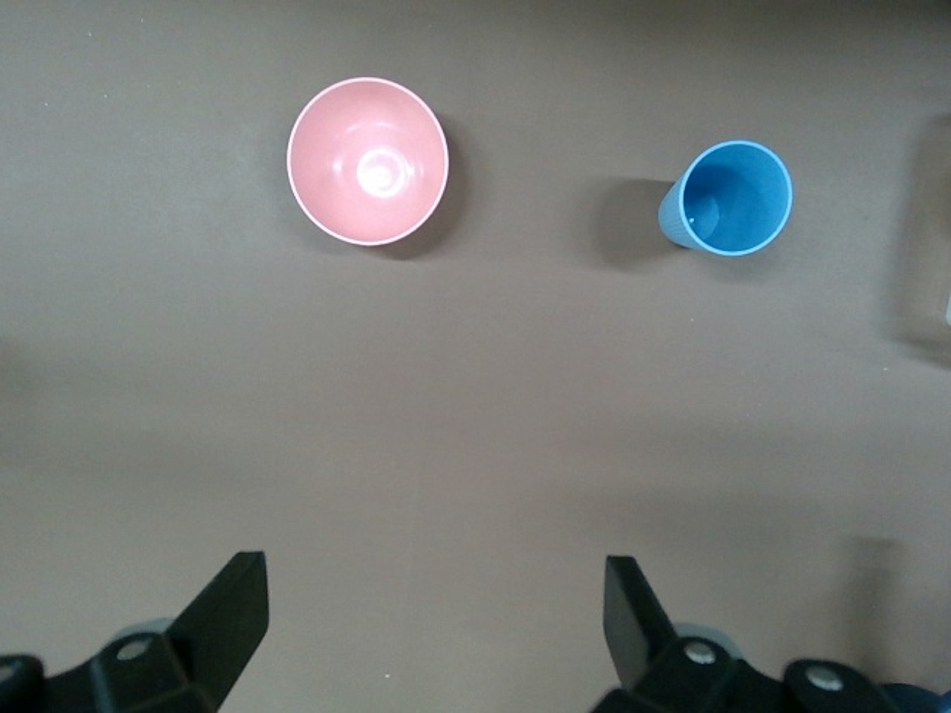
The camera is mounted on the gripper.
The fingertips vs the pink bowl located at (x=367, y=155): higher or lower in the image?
lower
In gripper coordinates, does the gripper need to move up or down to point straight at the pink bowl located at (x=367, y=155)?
up
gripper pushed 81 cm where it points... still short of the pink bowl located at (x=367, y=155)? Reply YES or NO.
NO
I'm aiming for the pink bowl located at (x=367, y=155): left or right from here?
left
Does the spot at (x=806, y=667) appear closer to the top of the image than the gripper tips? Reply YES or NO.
NO
